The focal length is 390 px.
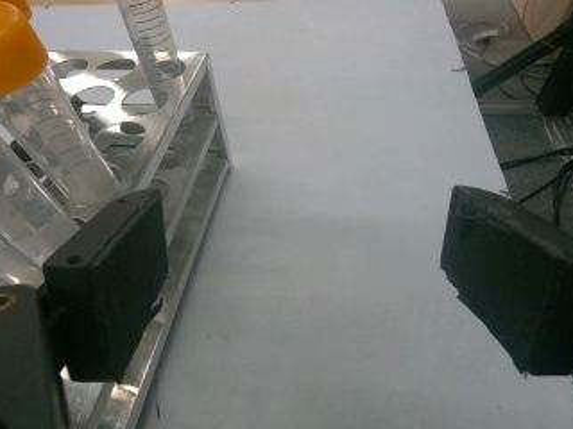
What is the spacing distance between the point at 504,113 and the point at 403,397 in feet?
4.992

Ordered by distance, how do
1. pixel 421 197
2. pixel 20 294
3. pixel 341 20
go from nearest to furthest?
pixel 20 294 < pixel 421 197 < pixel 341 20

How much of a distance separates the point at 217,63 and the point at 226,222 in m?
0.166

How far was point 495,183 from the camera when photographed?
217 millimetres

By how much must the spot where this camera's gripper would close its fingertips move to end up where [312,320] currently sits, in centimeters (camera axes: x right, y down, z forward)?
(0.5, 4.1, 5.9)

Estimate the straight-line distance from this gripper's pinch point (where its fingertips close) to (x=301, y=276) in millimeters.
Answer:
78

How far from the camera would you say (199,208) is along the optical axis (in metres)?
0.200

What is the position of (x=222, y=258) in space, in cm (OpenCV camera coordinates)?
(-3.2, 2.2, 19.5)

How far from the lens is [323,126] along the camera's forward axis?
10.06 inches

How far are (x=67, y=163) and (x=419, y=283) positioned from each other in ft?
0.495

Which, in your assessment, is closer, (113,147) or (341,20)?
(113,147)

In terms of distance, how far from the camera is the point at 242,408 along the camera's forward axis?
15.0 centimetres

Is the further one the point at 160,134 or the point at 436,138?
the point at 436,138

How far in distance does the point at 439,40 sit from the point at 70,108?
0.301 m

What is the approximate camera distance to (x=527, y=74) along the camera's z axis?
4.725 ft

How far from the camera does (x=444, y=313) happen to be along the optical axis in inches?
6.74

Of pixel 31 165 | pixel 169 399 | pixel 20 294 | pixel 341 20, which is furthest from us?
pixel 341 20

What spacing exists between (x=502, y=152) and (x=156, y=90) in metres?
1.372

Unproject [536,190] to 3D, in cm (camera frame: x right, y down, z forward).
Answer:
(74.2, -7.2, 116.9)

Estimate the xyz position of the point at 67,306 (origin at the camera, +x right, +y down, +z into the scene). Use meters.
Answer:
(-0.039, 0.016, 0.067)

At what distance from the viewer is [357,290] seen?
0.180 metres

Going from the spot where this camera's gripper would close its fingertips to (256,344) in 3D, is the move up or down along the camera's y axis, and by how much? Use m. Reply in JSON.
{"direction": "down", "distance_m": 0.049}

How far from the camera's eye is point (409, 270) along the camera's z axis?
0.186m

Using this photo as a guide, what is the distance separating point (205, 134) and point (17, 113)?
0.336 ft

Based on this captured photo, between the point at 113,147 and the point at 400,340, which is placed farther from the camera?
the point at 400,340

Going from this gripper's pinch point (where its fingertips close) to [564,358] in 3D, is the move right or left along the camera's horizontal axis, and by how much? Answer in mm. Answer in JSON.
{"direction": "right", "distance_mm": 46}

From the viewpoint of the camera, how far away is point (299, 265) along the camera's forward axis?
19.1cm
